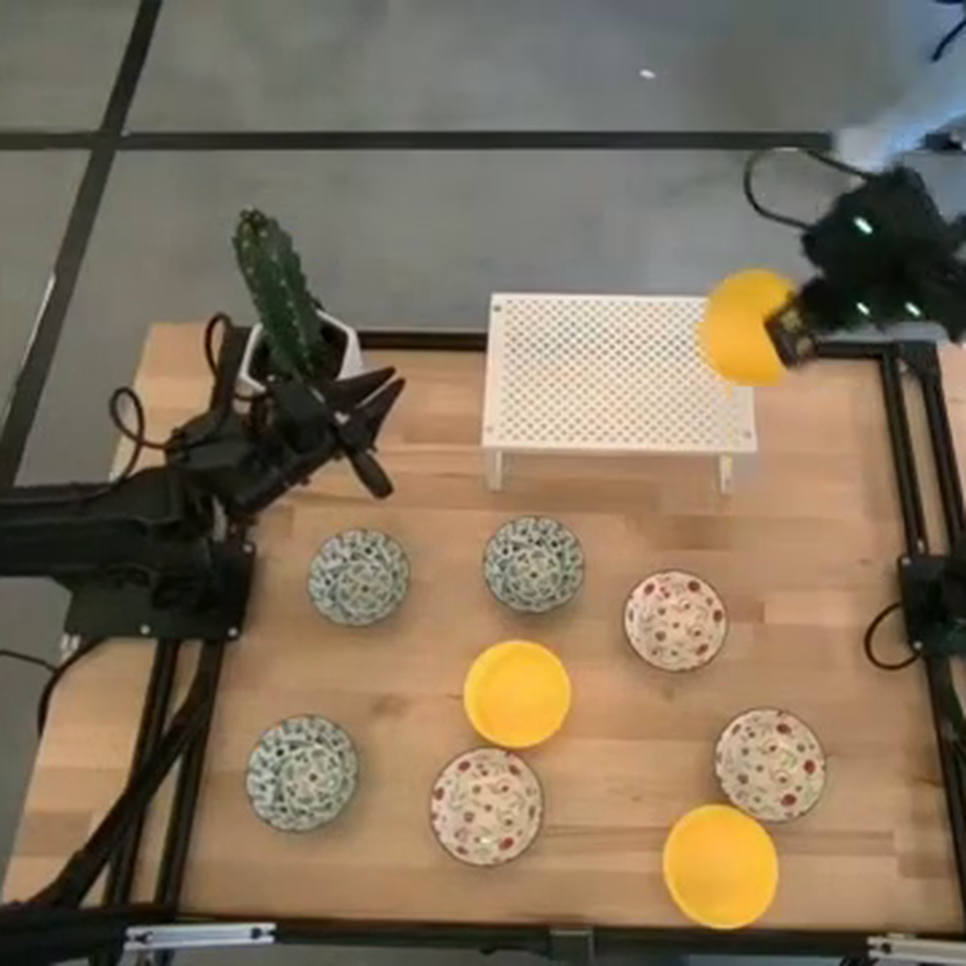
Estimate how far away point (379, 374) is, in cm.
88.2
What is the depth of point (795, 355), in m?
0.791
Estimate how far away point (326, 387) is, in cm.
86.7
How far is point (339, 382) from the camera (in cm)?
86.9
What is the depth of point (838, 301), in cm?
79.3
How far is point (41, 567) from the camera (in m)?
0.840
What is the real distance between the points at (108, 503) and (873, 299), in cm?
72.0
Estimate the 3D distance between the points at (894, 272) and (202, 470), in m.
0.625
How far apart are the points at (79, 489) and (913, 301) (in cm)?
75.9
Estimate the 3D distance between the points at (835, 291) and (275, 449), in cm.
55.4
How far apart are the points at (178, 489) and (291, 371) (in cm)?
15.7
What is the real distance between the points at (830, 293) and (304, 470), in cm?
53.5
